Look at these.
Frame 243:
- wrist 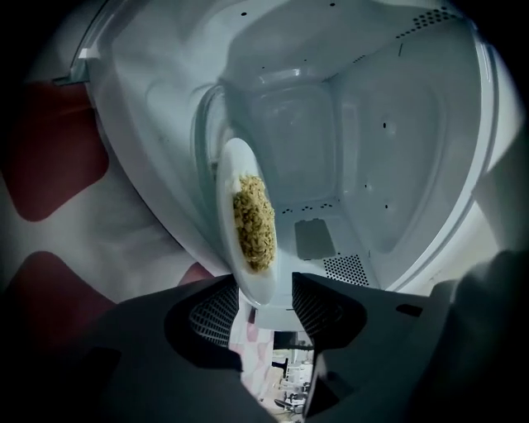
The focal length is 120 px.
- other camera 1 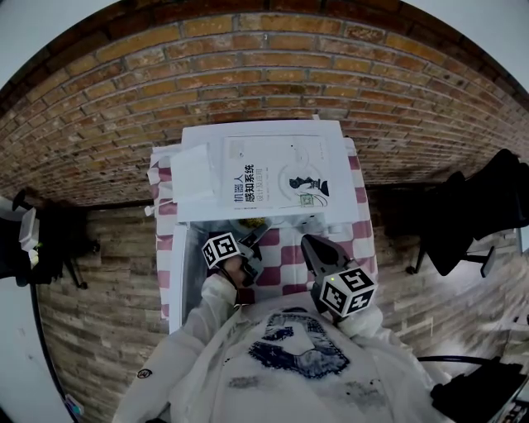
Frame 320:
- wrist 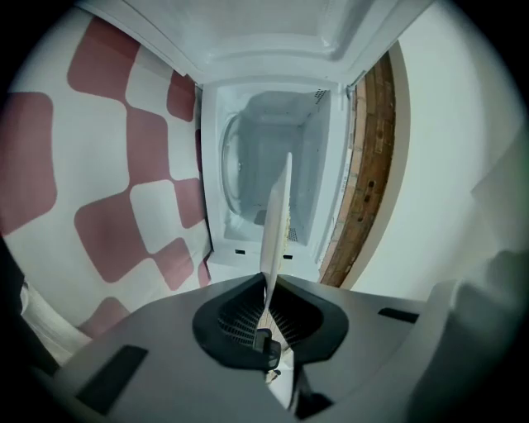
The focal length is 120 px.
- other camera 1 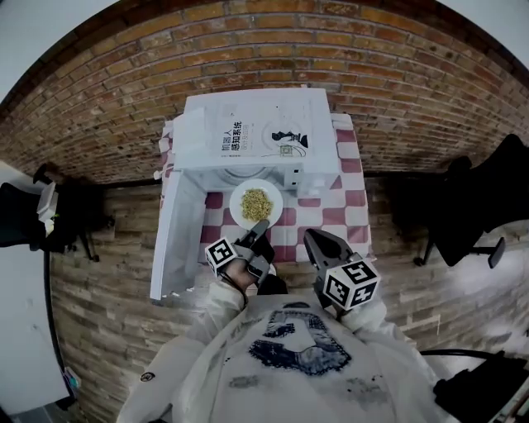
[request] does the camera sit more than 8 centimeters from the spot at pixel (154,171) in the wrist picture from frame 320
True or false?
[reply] True.
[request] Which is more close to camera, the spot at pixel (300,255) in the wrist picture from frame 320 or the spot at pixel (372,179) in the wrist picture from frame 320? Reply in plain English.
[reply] It looks like the spot at pixel (300,255) in the wrist picture from frame 320 is nearer.
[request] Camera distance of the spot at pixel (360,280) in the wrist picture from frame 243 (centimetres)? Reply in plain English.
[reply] Close to 14.9 centimeters.
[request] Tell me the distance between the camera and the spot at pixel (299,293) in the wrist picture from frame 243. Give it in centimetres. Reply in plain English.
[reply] I'd estimate 8.2 centimeters.
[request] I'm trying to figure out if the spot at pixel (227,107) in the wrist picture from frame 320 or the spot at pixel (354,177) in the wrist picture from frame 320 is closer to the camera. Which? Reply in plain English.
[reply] The spot at pixel (227,107) in the wrist picture from frame 320 is closest.
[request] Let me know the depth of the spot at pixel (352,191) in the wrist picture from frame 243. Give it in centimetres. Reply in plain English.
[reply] Around 24.8 centimeters.
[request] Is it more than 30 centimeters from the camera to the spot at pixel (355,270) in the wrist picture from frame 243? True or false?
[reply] False.
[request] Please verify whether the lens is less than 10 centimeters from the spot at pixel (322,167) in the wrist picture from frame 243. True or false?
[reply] False.
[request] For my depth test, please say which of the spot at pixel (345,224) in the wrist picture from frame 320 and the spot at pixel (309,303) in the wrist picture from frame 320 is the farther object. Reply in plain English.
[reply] The spot at pixel (345,224) in the wrist picture from frame 320, I'd say.
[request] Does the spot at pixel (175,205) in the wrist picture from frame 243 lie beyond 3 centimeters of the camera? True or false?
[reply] True.
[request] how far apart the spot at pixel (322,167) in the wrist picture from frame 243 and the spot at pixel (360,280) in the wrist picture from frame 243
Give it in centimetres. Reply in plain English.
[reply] It's about 24.9 centimeters.
